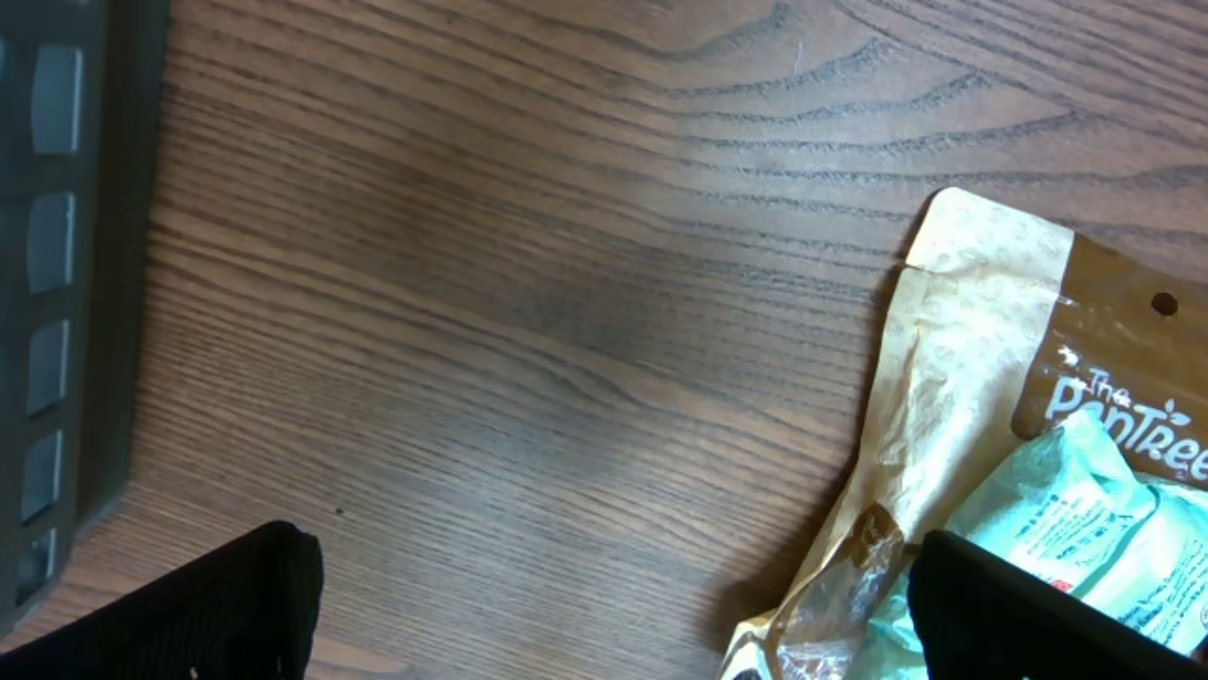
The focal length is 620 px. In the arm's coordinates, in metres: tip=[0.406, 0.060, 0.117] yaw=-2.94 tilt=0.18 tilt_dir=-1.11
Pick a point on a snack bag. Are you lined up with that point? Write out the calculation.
Snack bag: pixel (1039, 329)
Going straight down, the gripper lands at: (620, 341)
Error right in the picture ≈ 0.130 m
Error up in the picture ≈ 0.012 m
Picture right, in the arm's axes = (cos(yaw), sin(yaw)) = (cos(-2.94), sin(-2.94)) = (-0.980, -0.200)
Picture up, in the arm's axes = (-sin(yaw), cos(yaw)) = (0.200, -0.980)
Move = error right * picture right + error up * picture up = 0.130 * (-0.980, -0.200) + 0.012 * (0.200, -0.980) = (-0.125, -0.038) m
Target = tip + move = (0.406, 0.060) + (-0.125, -0.038) = (0.281, 0.022) m
Length of the move = sqrt((-0.125)^2 + (-0.038)^2) = 0.131 m
Lined up (within 0.02 m)? 0.131 >= 0.02, so no
